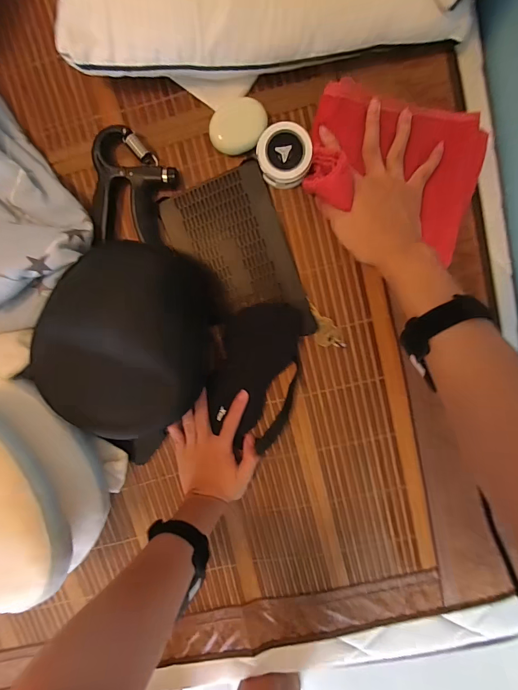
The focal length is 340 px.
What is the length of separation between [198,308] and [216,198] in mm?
130

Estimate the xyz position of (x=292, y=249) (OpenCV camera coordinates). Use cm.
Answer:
(4.0, -11.4, 40.8)

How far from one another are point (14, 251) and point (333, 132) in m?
0.357

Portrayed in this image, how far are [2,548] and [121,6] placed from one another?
0.540 m

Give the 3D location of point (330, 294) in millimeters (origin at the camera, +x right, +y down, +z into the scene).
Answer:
(86, -60, 415)

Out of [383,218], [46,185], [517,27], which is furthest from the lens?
[517,27]

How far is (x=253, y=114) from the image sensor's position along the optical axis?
14.80 inches

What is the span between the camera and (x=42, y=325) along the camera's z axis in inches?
13.84

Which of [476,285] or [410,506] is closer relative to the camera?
[476,285]

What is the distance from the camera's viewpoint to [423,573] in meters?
0.470

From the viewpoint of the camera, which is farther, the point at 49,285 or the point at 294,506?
the point at 294,506

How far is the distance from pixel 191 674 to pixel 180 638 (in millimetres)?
137

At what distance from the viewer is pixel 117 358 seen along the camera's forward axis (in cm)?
36.6

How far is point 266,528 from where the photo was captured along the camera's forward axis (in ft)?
1.558

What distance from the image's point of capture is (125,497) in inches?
18.47

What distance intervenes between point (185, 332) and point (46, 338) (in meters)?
0.141

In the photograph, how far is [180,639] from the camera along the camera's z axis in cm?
50.0

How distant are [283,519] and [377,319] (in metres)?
0.296

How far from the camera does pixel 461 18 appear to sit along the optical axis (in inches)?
13.47

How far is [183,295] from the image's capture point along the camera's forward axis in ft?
1.280

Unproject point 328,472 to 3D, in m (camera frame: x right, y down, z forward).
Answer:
(0.091, 0.167, 0.451)

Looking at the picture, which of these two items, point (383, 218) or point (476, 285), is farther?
point (476, 285)

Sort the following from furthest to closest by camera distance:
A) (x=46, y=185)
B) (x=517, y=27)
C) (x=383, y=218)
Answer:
(x=517, y=27), (x=46, y=185), (x=383, y=218)
